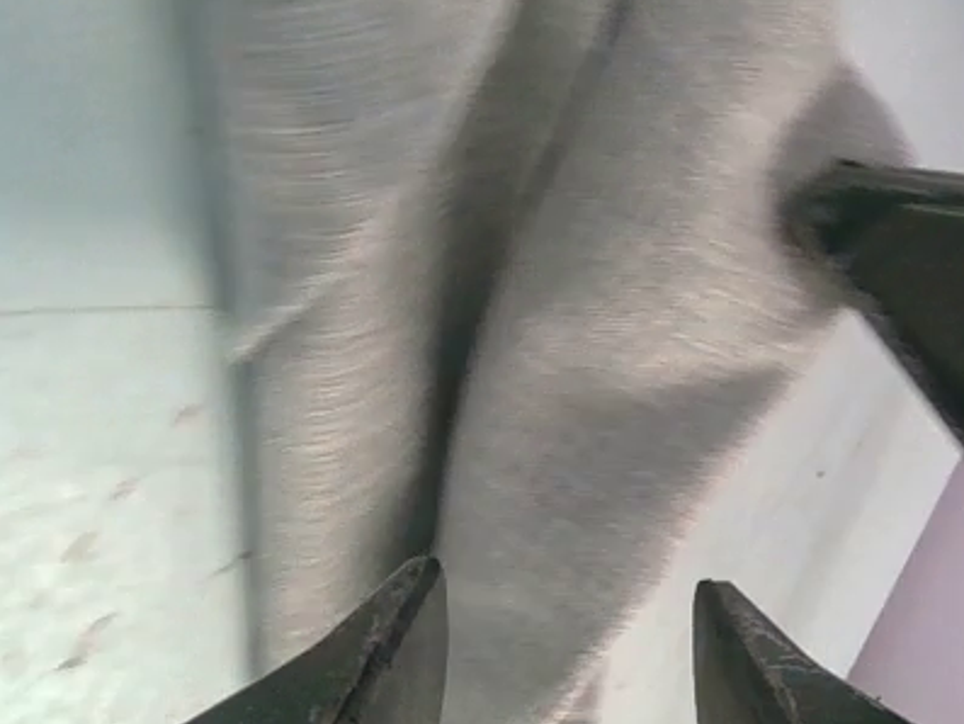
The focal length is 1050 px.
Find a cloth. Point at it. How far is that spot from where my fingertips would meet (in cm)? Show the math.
Where the fingertips would meet: pixel (567, 600), depth: about 14.9 cm
Cloth: pixel (532, 88), depth: about 17.9 cm
Forward = object depth - fingertip depth = 17.9 - 14.9 = 3.0 cm
Right of the fingertips: about -0.6 cm
Down from the fingertips: about -8.4 cm
Total distance = sqrt(forward^2 + right^2 + down^2) = sqrt(3.0^2 + (-0.6)^2 + (-8.4)^2) = 8.9 cm
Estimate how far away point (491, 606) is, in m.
0.212
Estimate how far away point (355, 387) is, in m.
0.177
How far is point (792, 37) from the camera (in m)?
0.160
